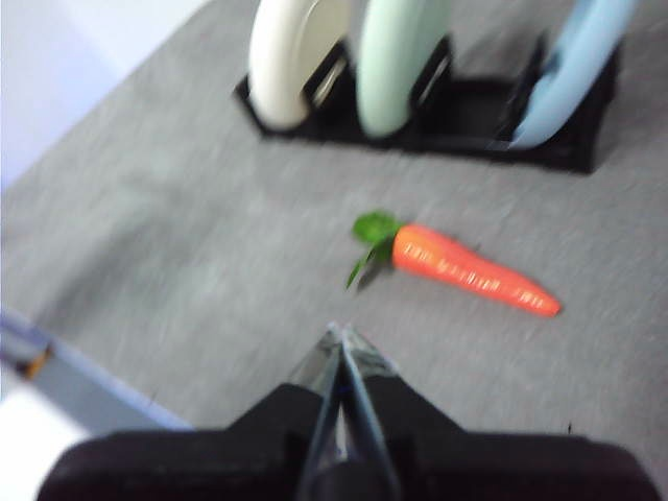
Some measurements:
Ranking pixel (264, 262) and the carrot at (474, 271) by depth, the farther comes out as pixel (264, 262).
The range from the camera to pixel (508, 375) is 34.9 cm.
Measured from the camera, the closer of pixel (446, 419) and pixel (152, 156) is pixel (446, 419).
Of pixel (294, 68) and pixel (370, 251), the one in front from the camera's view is pixel (370, 251).
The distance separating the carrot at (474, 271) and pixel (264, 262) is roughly 21.9 cm.
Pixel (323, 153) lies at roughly 56.9 cm from the camera.
